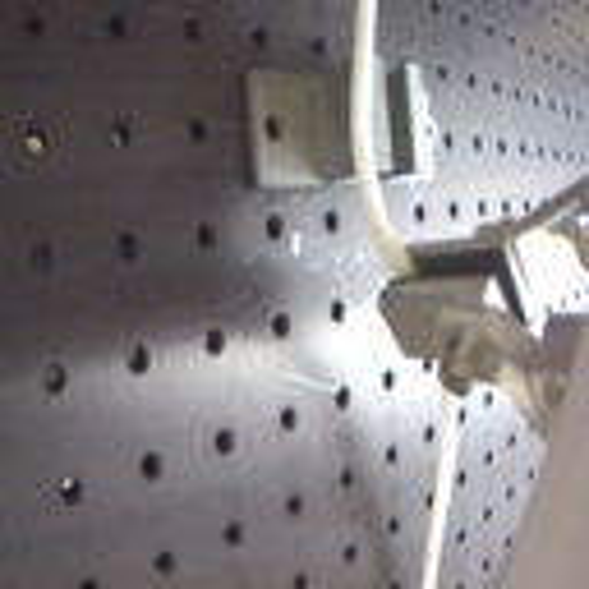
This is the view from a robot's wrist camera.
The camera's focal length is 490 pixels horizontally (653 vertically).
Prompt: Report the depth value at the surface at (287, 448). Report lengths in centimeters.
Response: About 16.2 centimeters

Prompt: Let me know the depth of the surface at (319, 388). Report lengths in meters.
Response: About 0.170 meters

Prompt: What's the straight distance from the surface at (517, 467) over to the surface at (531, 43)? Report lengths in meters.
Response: About 0.194 meters

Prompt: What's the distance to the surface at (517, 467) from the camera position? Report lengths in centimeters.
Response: About 25.6 centimeters

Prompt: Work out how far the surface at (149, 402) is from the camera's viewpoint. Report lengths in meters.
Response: About 0.135 meters

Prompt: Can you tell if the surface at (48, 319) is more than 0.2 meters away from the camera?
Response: No

